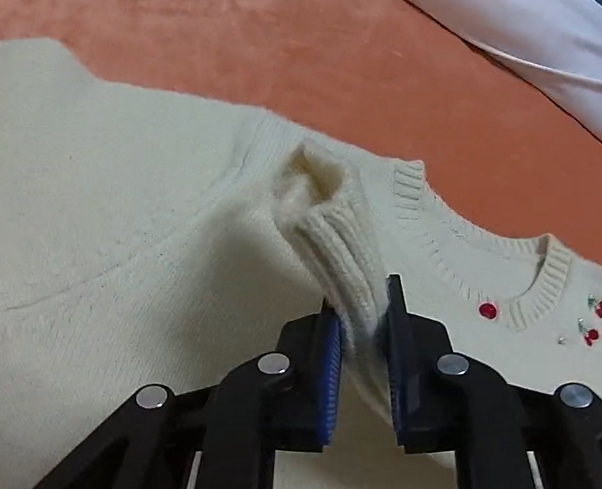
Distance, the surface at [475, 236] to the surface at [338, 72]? ~19 cm
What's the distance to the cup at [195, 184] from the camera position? I can't find the cup in this picture.
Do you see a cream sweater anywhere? Yes
